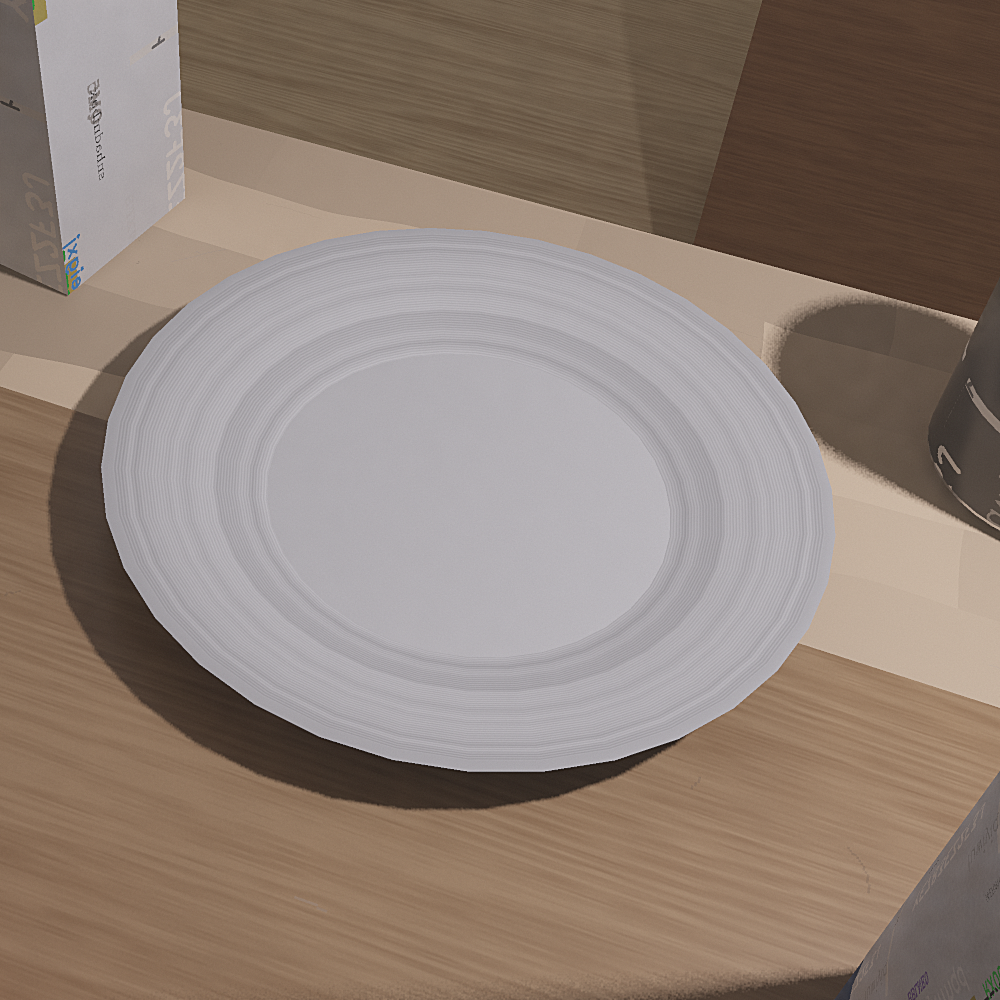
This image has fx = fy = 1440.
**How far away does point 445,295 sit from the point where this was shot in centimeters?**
~46.7 centimetres

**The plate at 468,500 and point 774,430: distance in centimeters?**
~9.6 centimetres

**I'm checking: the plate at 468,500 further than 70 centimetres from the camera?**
no

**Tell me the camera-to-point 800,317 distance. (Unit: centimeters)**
~50.3 centimetres

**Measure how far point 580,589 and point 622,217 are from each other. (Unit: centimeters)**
~151.6 centimetres

